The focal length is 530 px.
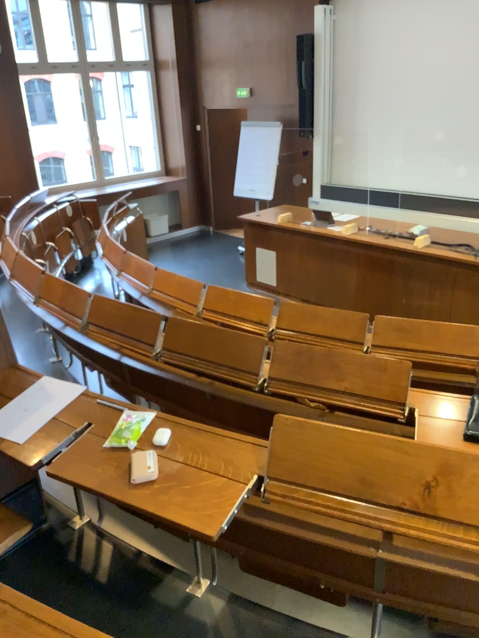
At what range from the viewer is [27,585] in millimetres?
1926

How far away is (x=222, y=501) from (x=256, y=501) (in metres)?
0.12

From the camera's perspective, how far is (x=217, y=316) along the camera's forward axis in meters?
3.41

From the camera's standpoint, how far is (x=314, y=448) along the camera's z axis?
4.36 ft

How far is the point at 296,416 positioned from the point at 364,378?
1.02ft

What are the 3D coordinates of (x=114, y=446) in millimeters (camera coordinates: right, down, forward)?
(-362, 393, 1563)

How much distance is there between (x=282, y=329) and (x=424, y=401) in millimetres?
1200

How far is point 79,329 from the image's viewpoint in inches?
122

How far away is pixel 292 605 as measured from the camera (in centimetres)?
216

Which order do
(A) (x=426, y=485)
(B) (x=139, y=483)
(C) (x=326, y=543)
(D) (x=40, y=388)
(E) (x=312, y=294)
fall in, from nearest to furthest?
(A) (x=426, y=485), (B) (x=139, y=483), (C) (x=326, y=543), (D) (x=40, y=388), (E) (x=312, y=294)

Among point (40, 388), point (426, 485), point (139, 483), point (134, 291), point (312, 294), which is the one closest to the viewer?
point (426, 485)

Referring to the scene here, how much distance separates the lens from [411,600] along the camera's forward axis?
1.58m

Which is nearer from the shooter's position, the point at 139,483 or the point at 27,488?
the point at 139,483

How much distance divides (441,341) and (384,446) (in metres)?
1.65

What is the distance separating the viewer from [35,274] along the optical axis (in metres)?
3.55

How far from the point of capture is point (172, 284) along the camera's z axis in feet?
12.4

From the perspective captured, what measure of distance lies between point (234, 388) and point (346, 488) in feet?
3.85

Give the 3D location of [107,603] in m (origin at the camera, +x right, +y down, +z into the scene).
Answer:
(-0.48, 1.06, 1.94)

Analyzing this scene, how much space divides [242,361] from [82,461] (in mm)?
951

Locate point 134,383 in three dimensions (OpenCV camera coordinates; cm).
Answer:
(-62, 43, 321)

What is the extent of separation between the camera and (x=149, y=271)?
4016 mm

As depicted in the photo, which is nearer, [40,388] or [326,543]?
[326,543]

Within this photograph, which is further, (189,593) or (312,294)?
(312,294)
